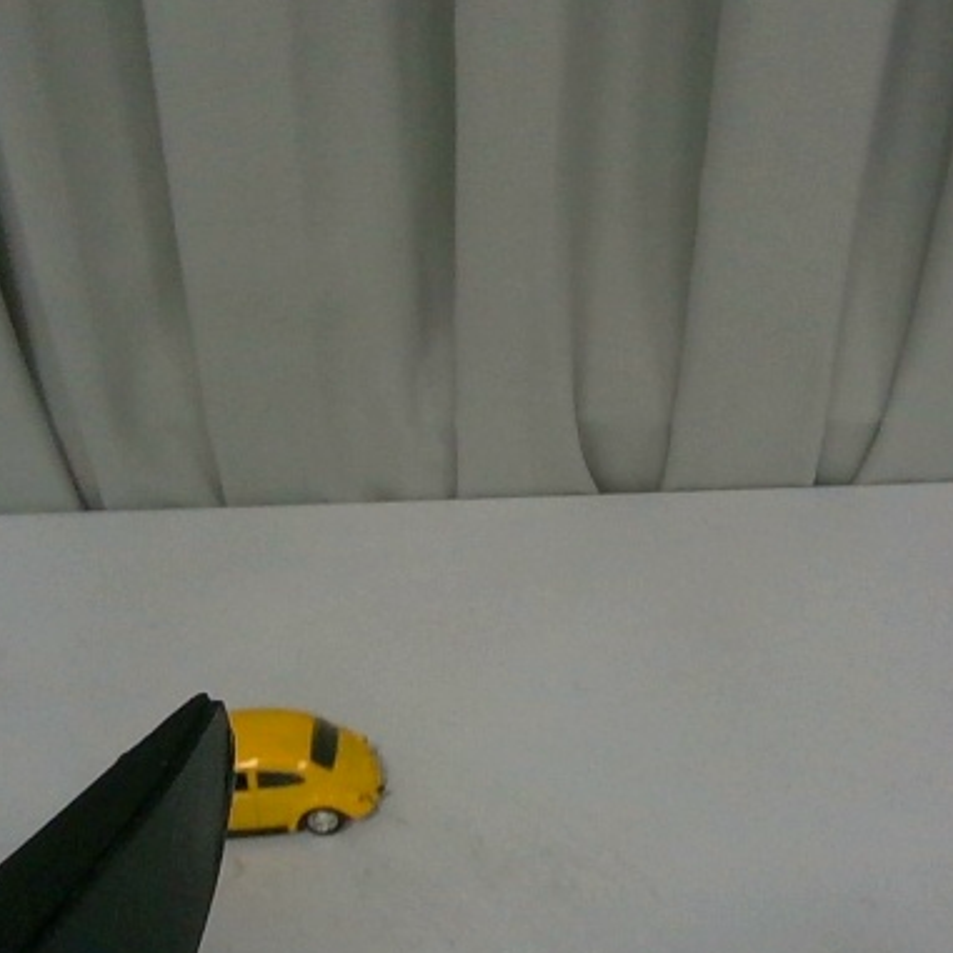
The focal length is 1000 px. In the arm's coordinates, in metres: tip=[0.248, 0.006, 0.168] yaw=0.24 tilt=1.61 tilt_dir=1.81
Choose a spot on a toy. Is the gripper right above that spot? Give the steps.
Toy: pixel (306, 771)
Going straight down, the gripper lands: below the image
Offset right in the image ≈ -0.089 m
Offset up in the image ≈ 0.202 m
Image right, in the arm's axes = (cos(yaw), sin(yaw)) = (cos(0.24), sin(0.24)) = (0.971, 0.238)
Image up, in the arm's axes = (-sin(yaw), cos(yaw)) = (-0.238, 0.971)
Move = offset right * image right + offset up * image up = -0.089 * (0.971, 0.238) + 0.202 * (-0.238, 0.971) = (-0.134, 0.175) m
New position = tip + move = (0.248, 0.006) + (-0.134, 0.175) = (0.114, 0.181) m
Length of the move = sqrt((-0.134)^2 + 0.175^2) = 0.220 m
Lined up (within 0.02 m)? 0.220 >= 0.02, so no
